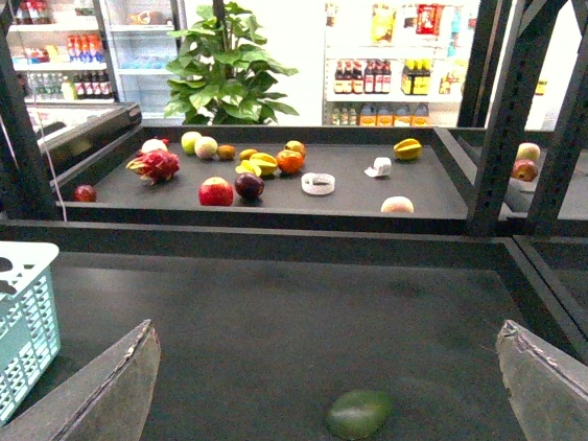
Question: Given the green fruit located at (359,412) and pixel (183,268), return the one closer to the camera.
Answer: the green fruit located at (359,412)

